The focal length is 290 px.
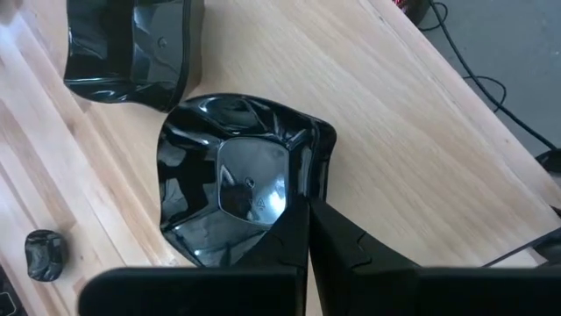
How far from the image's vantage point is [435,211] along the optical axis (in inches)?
6.03

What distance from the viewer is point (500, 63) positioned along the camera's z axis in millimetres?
954

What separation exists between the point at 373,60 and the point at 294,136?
0.240 ft

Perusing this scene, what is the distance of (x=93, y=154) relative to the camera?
0.459m

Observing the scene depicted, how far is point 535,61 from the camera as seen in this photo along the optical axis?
3.027ft

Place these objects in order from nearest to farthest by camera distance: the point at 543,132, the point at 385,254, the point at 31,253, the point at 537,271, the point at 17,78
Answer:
the point at 537,271
the point at 385,254
the point at 31,253
the point at 17,78
the point at 543,132

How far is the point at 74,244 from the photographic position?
0.481m

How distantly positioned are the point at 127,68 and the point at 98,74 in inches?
0.72

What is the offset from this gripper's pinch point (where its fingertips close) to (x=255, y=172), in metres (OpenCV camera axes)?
(-0.023, -0.012, 0.027)

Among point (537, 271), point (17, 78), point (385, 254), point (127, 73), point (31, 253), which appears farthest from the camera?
point (17, 78)

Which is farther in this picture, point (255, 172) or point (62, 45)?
point (62, 45)

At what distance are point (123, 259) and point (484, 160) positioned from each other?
49.2 centimetres

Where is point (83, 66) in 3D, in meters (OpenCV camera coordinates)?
(-0.128, -0.060, 0.182)

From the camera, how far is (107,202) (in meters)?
0.452

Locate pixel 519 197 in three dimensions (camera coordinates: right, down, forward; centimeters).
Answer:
(11.9, 1.9, 13.8)

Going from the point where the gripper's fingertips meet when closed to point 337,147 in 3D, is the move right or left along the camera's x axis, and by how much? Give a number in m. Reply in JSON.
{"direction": "right", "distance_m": 0.024}

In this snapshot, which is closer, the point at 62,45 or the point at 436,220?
the point at 436,220

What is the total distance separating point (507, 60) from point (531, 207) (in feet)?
3.602

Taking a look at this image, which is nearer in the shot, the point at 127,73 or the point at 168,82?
the point at 168,82

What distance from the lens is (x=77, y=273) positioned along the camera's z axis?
19.00 inches

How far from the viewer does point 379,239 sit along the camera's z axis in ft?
0.541

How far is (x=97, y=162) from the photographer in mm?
457

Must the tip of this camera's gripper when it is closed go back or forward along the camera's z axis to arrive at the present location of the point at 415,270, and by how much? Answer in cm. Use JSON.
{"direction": "back", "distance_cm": 7.3}

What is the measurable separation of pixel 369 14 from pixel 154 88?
0.136 metres

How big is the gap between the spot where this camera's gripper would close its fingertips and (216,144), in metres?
0.059

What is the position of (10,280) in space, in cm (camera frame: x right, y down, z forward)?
(-53.2, 23.9, 54.9)

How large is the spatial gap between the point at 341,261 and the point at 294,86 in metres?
0.136
